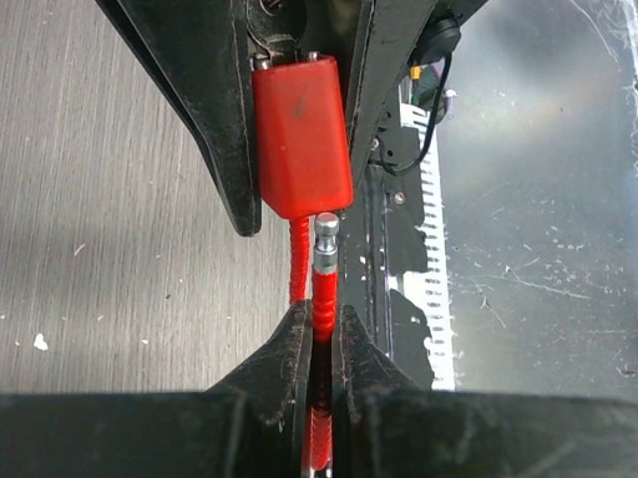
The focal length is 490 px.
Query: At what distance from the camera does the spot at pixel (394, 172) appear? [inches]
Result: 18.0 in
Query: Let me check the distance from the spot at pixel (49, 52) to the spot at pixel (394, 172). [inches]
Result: 11.5 in
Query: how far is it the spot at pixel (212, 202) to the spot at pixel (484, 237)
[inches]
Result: 10.8 in
